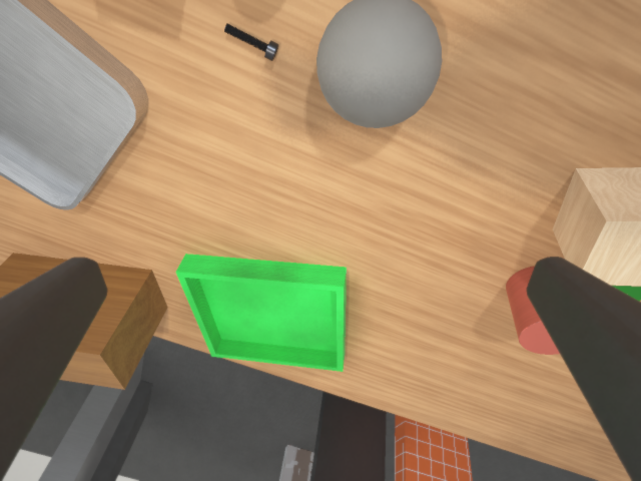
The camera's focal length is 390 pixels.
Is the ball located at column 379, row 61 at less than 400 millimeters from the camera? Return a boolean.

true

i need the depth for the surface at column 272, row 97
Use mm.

238 millimeters

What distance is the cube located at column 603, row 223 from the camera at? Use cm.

20.9 centimeters

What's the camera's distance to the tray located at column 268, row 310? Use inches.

15.2 inches

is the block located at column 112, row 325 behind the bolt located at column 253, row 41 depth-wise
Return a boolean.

true

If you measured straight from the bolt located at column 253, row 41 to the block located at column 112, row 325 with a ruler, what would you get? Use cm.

25.4 centimeters

